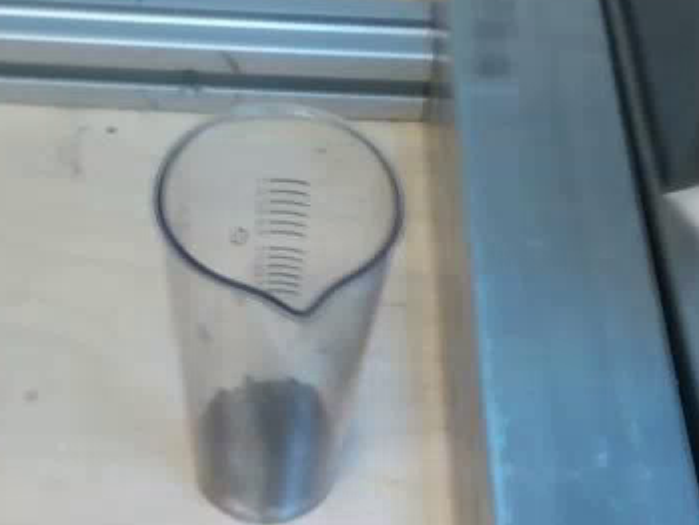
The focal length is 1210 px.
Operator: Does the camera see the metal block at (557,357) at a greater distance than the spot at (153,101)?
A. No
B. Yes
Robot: A
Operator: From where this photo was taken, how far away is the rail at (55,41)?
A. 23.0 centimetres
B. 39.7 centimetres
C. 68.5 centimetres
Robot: B
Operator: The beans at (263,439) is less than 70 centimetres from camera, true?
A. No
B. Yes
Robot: B
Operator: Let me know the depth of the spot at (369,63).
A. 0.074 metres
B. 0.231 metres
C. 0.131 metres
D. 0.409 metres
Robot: D
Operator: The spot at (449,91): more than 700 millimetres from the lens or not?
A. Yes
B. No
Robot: B
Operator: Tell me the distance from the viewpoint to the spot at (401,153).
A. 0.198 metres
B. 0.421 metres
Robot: B
